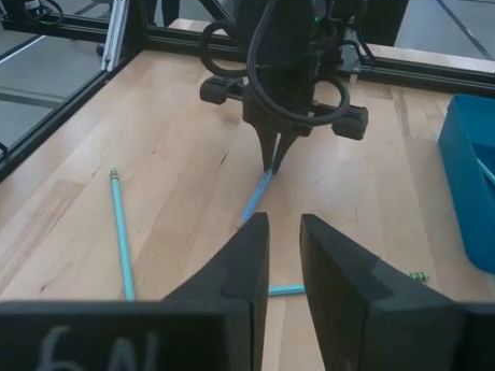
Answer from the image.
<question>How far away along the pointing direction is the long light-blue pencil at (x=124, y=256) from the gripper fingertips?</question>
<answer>Roughly 0.173 metres</answer>
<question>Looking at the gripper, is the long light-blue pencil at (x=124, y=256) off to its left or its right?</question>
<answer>Left</answer>
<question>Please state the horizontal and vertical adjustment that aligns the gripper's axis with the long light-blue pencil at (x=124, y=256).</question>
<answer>Left 0.129 metres, down 0.125 metres</answer>
